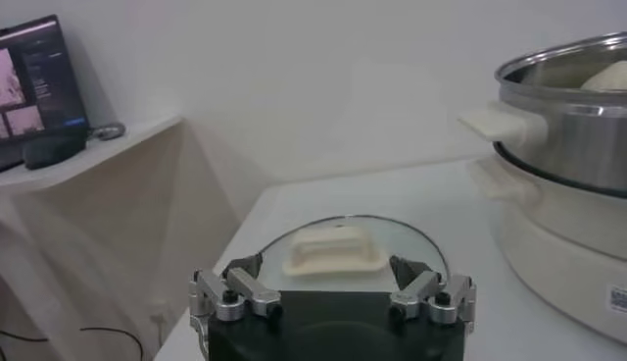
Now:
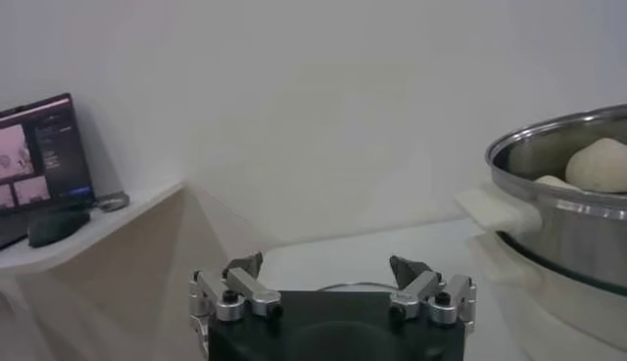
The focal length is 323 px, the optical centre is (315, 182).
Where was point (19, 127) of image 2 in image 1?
[5, 51]
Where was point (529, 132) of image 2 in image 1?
[544, 56]
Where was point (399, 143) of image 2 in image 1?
[403, 79]
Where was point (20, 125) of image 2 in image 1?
[6, 49]
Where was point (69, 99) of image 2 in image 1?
[56, 22]
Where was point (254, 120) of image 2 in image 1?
[253, 50]
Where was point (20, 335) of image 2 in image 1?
[28, 264]
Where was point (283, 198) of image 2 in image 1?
[282, 135]
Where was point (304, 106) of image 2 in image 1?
[306, 36]
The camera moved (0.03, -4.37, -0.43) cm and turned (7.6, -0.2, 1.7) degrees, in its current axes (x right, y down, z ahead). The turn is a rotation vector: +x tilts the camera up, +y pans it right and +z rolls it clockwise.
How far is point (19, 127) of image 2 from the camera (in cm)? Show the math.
In image 1: (5, 51)
Lens distortion: small
Corrected for the turn = (5, 51) rotated by (-7.6, 0.2, -1.7) degrees = (17, 108)
Disparity in y = 108 - 127 = -19 px
Pixels from centre = 108 - 182 = -74 px
Depth = (focal length * move down - pixels from centre * move ahead) / disparity = (323 * (-4.37) - (-74) * (-0.43)) / (-19) = (-1411.51 - 31.82) / (-19) = -1443.33 / (-19) = 76.0 cm
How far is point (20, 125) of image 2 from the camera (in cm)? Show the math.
In image 1: (6, 49)
Lens distortion: small
Corrected for the turn = (6, 49) rotated by (-7.6, 0.2, -1.7) degrees = (18, 106)
Disparity in y = 106 - 125 = -19 px
Pixels from centre = 106 - 182 = -76 px
Depth = (focal length * move down - pixels from centre * move ahead) / disparity = (323 * (-4.37) - (-76) * (-0.43)) / (-19) = (-1411.51 - 32.68) / (-19) = -1444.19 / (-19) = 76.0 cm
